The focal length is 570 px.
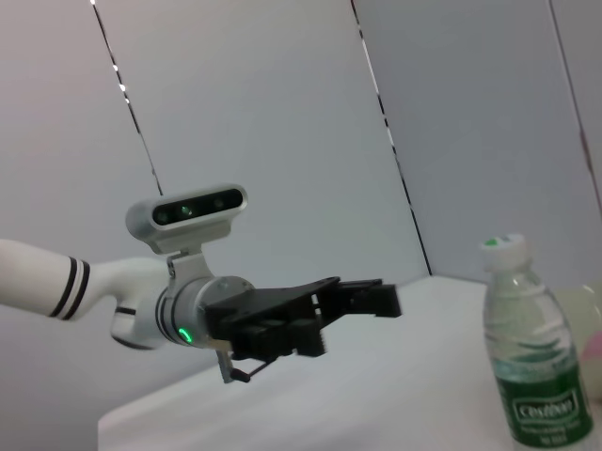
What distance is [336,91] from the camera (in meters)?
0.95

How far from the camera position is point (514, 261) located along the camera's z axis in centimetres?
38.7

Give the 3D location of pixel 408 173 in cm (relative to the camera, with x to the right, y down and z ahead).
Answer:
(17.4, -9.2, 97.6)

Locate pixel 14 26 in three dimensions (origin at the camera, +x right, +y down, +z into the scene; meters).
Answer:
(-0.412, -0.282, 0.808)

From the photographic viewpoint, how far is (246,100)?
2.990 feet

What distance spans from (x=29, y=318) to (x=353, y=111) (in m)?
0.60

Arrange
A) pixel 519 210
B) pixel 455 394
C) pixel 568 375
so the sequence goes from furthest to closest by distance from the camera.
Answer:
pixel 519 210 > pixel 455 394 > pixel 568 375

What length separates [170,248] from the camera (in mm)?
472

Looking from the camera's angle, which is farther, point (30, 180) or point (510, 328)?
point (30, 180)

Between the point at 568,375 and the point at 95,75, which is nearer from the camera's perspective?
the point at 568,375

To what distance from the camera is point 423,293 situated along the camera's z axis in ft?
3.04

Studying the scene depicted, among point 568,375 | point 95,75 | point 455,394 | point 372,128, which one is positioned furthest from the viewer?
point 372,128

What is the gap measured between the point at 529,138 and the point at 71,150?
0.63m

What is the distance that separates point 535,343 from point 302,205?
0.60 metres

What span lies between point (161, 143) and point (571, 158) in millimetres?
571

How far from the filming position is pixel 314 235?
95.8cm

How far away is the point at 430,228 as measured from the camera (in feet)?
3.20

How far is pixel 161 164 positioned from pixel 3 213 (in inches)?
8.99

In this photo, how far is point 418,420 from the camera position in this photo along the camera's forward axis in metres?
0.55

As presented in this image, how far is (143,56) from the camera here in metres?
0.86

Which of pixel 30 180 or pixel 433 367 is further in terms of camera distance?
pixel 30 180

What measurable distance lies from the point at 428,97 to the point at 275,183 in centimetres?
27.6

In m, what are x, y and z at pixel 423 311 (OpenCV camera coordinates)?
(0.171, 0.125, 0.840)
